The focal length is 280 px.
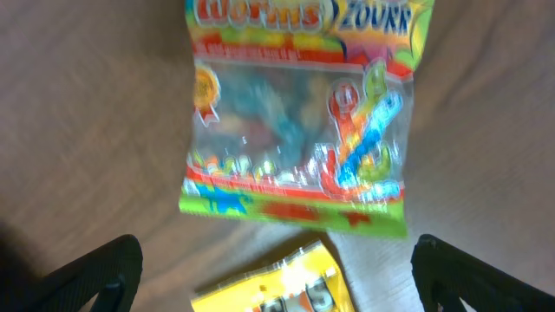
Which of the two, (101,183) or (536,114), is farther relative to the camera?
(101,183)

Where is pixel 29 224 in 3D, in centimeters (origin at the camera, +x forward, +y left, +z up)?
(22.2, 19.6, -5.6)

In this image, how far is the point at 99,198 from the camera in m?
0.21

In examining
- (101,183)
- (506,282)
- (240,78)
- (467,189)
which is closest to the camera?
(506,282)

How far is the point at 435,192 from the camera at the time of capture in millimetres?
180

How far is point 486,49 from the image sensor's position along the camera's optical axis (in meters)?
0.16

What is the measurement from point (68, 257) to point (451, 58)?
1.013 feet

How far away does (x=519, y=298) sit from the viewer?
59mm

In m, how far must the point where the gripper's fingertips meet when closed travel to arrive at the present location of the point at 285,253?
0.11

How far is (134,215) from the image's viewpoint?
8.22 inches

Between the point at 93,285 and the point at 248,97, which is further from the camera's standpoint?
the point at 248,97

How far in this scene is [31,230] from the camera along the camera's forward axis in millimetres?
223

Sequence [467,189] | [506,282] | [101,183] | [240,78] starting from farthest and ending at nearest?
[101,183] → [467,189] → [240,78] → [506,282]

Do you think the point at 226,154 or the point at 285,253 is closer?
the point at 226,154

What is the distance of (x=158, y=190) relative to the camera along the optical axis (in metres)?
0.20

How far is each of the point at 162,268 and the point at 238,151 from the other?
122mm

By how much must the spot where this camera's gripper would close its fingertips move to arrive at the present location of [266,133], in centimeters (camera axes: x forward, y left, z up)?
(6.6, 0.5, 4.7)

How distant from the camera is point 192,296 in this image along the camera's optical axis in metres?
0.22

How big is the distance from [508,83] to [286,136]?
132 millimetres

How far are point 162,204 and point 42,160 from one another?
0.317 feet

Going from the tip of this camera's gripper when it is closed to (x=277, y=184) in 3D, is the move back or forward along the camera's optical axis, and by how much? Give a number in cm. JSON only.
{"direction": "forward", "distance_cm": 7.0}

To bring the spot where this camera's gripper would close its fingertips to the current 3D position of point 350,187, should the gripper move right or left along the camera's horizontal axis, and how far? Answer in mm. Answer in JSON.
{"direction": "right", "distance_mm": 44}

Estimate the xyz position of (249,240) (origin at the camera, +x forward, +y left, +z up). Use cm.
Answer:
(20.3, 1.8, -6.2)

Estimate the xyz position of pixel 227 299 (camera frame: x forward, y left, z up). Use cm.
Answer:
(20.4, 3.4, -10.5)

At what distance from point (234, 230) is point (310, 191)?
2.77 inches

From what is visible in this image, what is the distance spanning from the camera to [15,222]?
223mm

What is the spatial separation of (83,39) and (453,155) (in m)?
0.25
